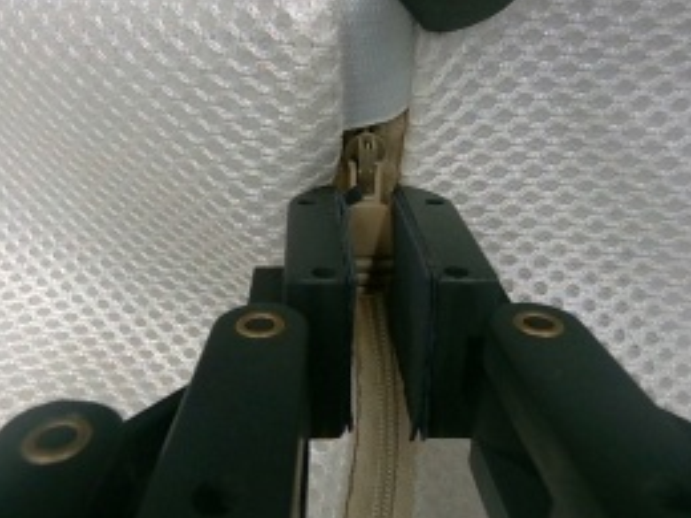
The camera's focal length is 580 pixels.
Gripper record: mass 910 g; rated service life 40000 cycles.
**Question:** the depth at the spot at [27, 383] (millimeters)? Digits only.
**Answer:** 137

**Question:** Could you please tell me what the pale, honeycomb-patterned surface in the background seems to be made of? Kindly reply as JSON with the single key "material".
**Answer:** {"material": "mesh fabric"}

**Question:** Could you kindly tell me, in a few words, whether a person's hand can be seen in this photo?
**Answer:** No, none is visible.

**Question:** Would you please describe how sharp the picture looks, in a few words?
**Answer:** Rather soft and slightly blurry.

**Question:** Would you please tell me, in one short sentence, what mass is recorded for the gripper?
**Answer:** The gripper's recorded mass is 910 g.

